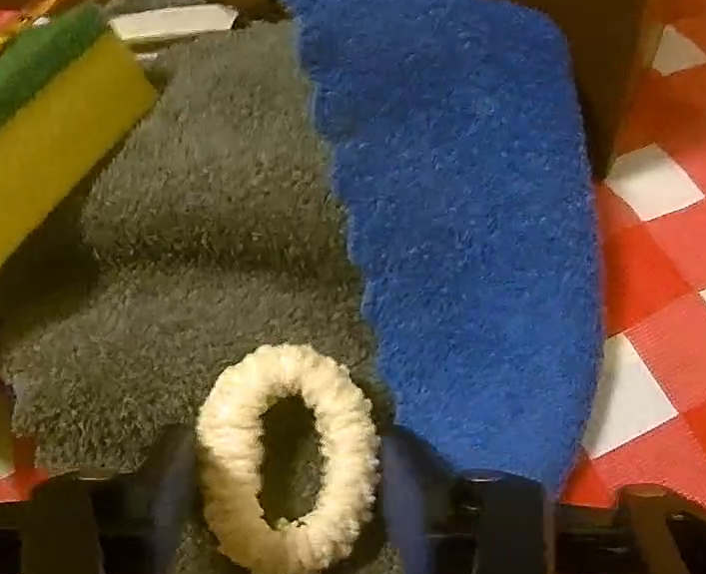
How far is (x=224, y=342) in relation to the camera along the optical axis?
0.169 m

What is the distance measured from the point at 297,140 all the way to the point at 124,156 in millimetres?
44

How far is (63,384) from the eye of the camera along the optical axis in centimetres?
16.3

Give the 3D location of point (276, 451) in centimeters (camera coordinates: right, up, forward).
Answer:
(-1.7, -3.6, 16.1)

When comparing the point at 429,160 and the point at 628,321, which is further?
the point at 628,321

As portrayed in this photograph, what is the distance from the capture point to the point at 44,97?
16.1 centimetres

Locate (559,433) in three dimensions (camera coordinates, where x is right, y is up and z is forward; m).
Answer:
(0.046, -0.032, 0.158)

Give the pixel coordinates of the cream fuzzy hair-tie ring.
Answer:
(289, 463)

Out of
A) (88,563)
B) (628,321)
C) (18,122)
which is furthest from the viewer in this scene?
(628,321)

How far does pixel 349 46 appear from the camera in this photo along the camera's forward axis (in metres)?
0.153

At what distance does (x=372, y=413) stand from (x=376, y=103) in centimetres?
6.8

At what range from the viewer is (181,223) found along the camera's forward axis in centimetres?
17.1

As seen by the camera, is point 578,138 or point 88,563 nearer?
point 88,563

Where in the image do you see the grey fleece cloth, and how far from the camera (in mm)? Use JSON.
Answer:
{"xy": [189, 254], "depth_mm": 176}

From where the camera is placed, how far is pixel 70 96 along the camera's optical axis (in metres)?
0.166

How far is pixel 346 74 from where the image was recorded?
6.06 inches

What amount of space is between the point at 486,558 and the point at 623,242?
14.9cm

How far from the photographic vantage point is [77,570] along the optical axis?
70 millimetres

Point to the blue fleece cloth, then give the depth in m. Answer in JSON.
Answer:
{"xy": [468, 174], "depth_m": 0.165}

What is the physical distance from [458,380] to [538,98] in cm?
6.8
